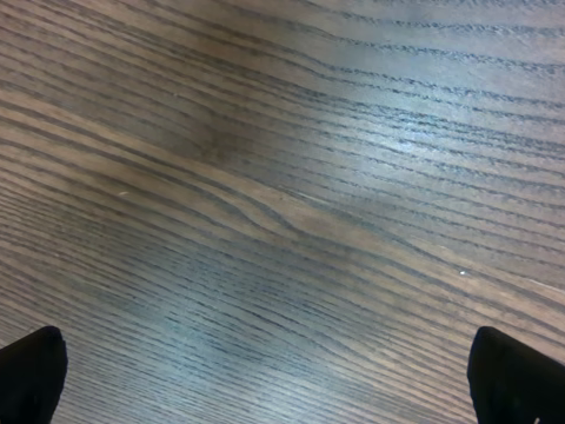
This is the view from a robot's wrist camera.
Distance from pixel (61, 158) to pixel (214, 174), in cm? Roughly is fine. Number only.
7
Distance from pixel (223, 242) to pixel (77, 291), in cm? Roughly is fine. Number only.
7
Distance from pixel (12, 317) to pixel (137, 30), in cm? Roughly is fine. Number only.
15
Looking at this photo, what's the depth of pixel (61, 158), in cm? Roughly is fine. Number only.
16
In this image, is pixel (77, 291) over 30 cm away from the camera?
no
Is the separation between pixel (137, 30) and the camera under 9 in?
yes
